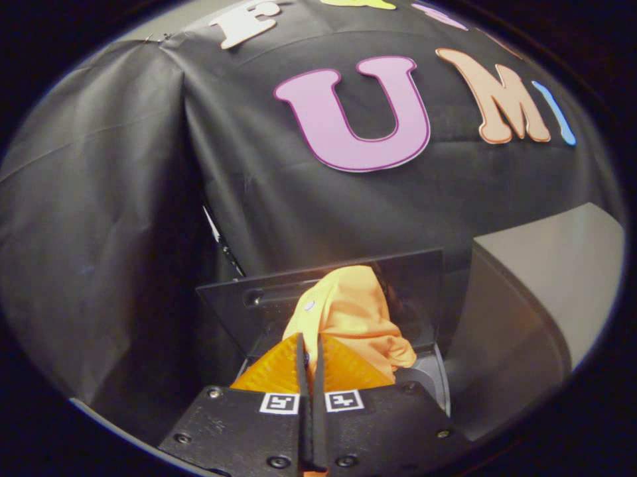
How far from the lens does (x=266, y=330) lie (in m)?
0.294

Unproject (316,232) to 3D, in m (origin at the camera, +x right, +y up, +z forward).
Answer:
(-0.005, 0.017, 0.512)

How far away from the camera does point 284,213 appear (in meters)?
0.493

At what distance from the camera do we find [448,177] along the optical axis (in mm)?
380

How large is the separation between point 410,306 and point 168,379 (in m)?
0.451

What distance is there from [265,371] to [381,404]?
0.191 ft

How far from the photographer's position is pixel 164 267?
0.305 m

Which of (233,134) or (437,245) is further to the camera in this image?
(437,245)

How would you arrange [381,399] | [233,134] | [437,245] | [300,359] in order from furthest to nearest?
[437,245]
[233,134]
[300,359]
[381,399]

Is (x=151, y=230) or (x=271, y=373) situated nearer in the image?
(x=271, y=373)

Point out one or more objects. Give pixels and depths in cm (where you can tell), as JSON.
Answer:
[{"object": "orange garment", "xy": [357, 318]}, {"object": "washer", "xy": [433, 377], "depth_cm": 21.9}]

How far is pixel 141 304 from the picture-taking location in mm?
247

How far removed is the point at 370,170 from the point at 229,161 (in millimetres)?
295

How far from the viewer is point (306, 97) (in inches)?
14.02

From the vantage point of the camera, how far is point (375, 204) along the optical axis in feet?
1.490

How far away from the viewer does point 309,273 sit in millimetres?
239

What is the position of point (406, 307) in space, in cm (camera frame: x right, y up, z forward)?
(11.4, -10.0, 25.1)

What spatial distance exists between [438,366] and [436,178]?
0.400 metres
